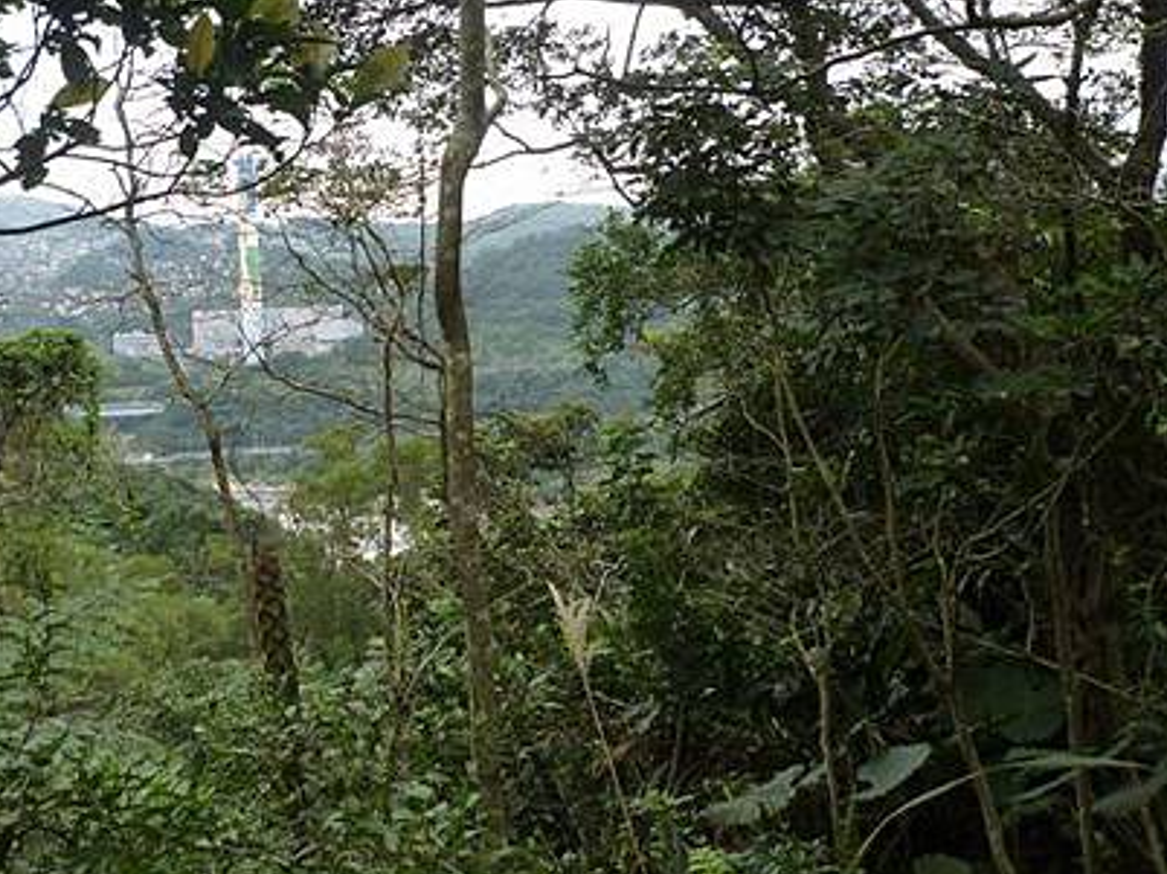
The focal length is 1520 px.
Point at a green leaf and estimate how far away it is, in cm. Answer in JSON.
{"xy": [759, 799], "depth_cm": 449.1}
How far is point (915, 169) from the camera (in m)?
5.378
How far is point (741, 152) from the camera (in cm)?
574.8
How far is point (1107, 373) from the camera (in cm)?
496.3
